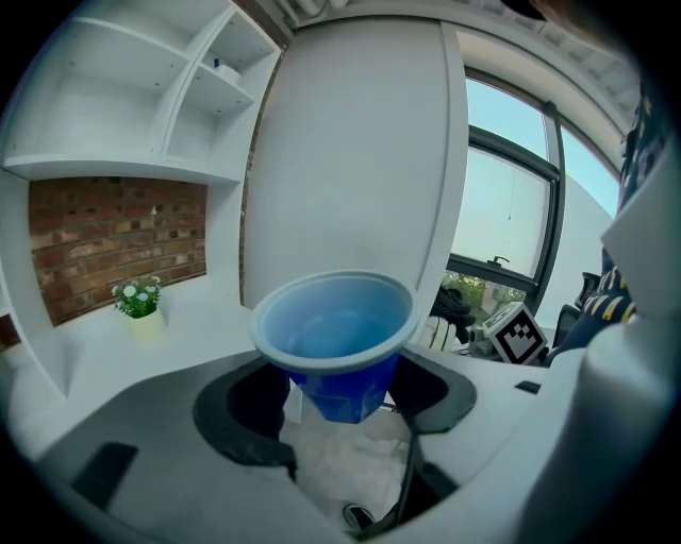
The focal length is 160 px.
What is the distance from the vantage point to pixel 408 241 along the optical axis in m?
0.695

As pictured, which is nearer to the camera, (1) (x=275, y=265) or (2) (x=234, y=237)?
(2) (x=234, y=237)

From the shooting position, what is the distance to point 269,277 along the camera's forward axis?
96.1 cm

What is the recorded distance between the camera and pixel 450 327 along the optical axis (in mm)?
815

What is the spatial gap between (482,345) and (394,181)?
2.290ft

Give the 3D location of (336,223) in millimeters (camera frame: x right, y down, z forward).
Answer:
(-14, -228, 769)

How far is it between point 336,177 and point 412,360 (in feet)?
2.689

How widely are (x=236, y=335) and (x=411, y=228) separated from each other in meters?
0.818

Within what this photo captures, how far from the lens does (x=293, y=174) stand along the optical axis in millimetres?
773

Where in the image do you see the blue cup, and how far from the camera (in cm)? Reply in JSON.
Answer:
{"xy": [335, 335], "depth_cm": 9.5}

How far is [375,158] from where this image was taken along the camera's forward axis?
647mm

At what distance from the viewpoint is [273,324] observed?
0.074 meters

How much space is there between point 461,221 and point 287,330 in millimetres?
1158

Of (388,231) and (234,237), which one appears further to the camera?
(388,231)

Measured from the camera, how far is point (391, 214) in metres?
0.689

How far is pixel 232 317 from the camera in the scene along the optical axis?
554 mm

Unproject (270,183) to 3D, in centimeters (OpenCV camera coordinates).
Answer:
(-39.7, -50.2, 81.9)

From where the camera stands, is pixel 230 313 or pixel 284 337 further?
pixel 230 313
